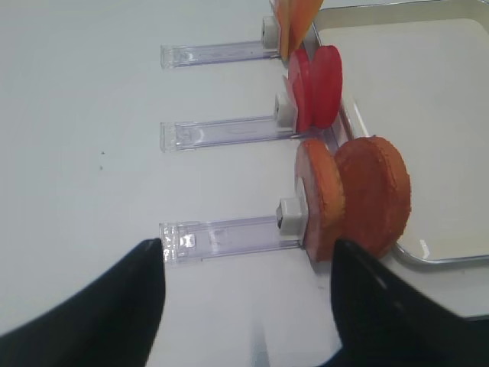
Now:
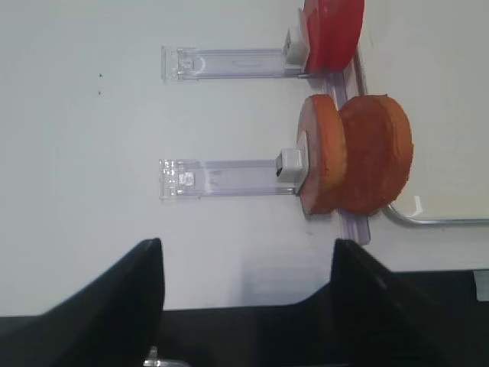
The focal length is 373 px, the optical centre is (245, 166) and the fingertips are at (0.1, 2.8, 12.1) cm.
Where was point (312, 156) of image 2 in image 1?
[310, 201]
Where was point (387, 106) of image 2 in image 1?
[376, 142]
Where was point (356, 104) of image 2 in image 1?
[347, 148]
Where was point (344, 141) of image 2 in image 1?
[338, 175]
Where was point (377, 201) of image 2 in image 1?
[383, 237]
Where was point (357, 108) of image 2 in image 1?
[349, 152]
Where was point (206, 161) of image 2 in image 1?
[207, 222]
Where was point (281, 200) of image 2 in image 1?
[286, 254]
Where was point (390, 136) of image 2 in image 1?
[384, 169]
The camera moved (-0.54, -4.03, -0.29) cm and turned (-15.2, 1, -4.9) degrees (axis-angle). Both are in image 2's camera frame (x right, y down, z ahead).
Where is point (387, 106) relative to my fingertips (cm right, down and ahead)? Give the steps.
Match in image 1: (376, 142)
Lens distortion: small
Corrected for the turn = (376, 142) rotated by (15.2, -1, 4.9) degrees = (381, 51)
Disparity in y = 51 - 106 = -55 px
Pixels from centre = 51 - 166 = -115 px
Depth = (focal length × move down - pixels from centre × move ahead) / disparity = (373 × (-4.03) - (-115) × (-0.29)) / (-55) = (-1503.19 - 33.35) / (-55) = -1536.54 / (-55) = 27.9 cm
Right of the camera = (x - centre x) × depth / focal length = (387 - 245) × 27.9 / 373 = 10.6 cm
Down from the camera = (y - centre y) × depth / focal length = (106 - 166) × 27.9 / 373 = -4.5 cm
Offset = (right, down, depth) - fingertips = (10.6, -4.5, 27.9) - (0.1, 2.8, 12.1) = (10.5, -7.3, 15.8) cm
If I closed now, would that point be between the fingertips? no
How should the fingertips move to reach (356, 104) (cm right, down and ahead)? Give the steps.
Match in image 1: (347, 148)
Lens distortion: small
Corrected for the turn = (347, 148) rotated by (15.2, -1, 4.9) degrees = (350, 55)
Disparity in y = 55 - 104 = -49 px
Pixels from centre = 55 - 166 = -111 px
Depth = (focal length × move down - pixels from centre × move ahead) / disparity = (373 × (-4.03) - (-111) × (-0.29)) / (-49) = (-1503.19 - 32.19) / (-49) = -1535.38 / (-49) = 31.3 cm
Right of the camera = (x - centre x) × depth / focal length = (356 - 245) × 31.3 / 373 = 9.3 cm
Down from the camera = (y - centre y) × depth / focal length = (104 - 166) × 31.3 / 373 = -5.2 cm
Offset = (right, down, depth) - fingertips = (9.3, -5.2, 31.3) - (0.1, 2.8, 12.1) = (9.2, -8.0, 19.2) cm
If I closed now, would that point be between the fingertips? no
